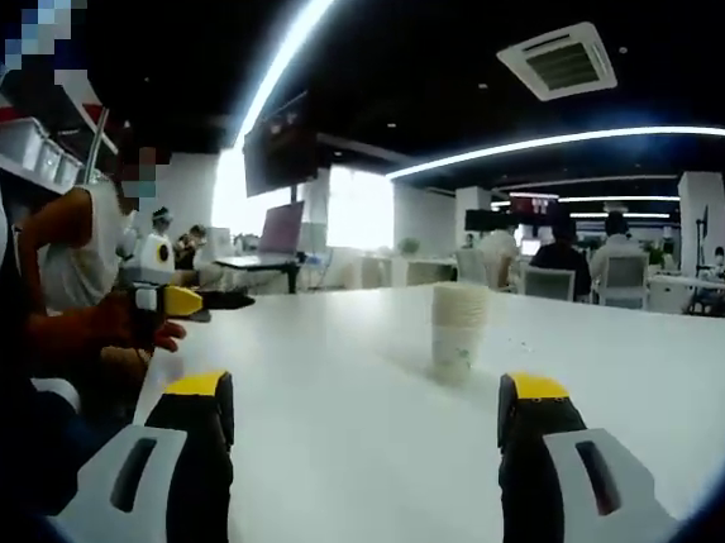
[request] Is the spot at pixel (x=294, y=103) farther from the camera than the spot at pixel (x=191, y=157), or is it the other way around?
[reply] the spot at pixel (x=191, y=157)
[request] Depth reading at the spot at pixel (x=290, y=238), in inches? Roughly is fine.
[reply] 42 in
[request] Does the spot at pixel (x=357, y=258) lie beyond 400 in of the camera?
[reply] no
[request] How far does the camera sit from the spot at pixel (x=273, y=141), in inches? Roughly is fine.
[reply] 40 in
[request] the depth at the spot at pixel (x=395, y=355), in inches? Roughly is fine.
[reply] 17 in
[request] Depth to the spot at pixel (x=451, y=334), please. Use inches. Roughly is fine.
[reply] 12 in
